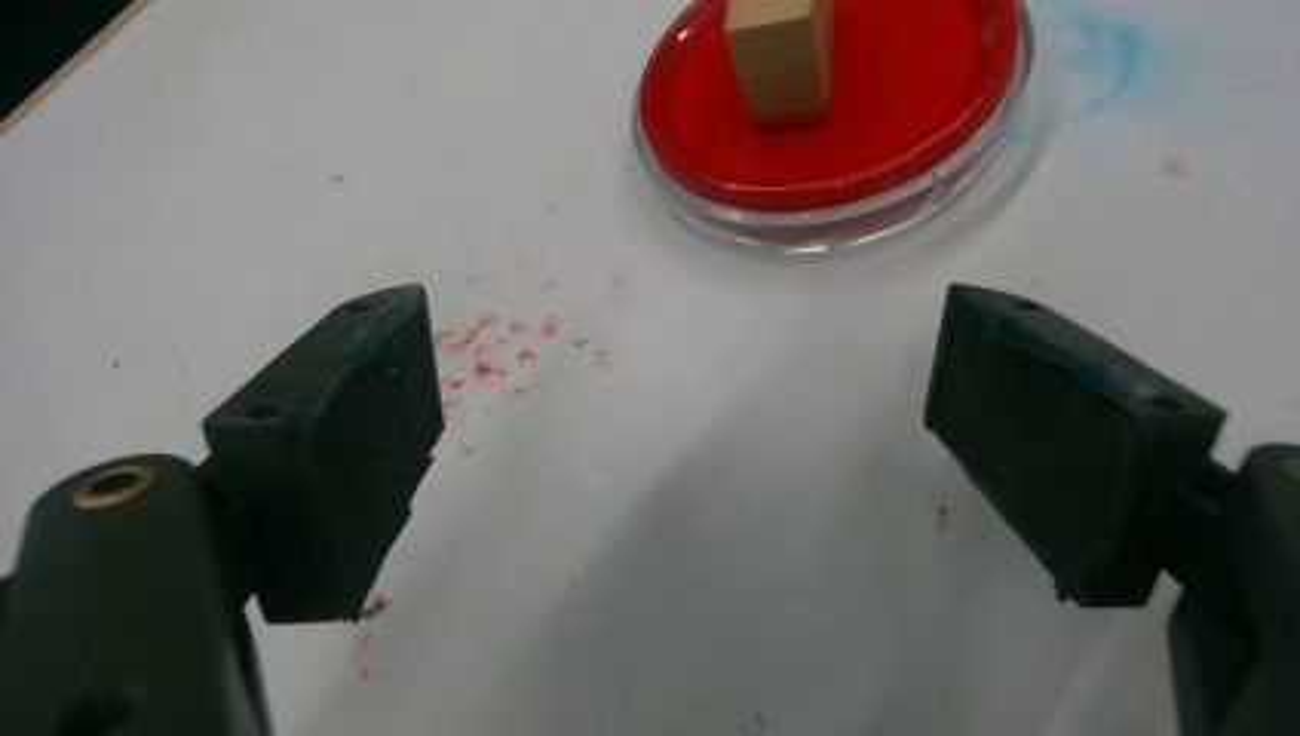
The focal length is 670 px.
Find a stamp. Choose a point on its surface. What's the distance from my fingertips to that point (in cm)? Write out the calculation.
Where the fingertips would meet: at (679, 339), depth ~ 10.8 cm
Stamp: at (780, 56), depth ~ 11.6 cm
Forward = object depth - fingertip depth = 11.6 - 10.8 = 0.8 cm
Right of the fingertips ~ 1.8 cm
Down from the fingertips ~ -5.0 cm
Distance = sqrt(forward**2 + right**2 + down**2) = sqrt(0.8**2 + 1.8**2 + (-5.0)**2) = 5.4 cm
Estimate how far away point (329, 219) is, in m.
0.193
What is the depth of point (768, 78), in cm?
12.0
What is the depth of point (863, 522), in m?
0.106
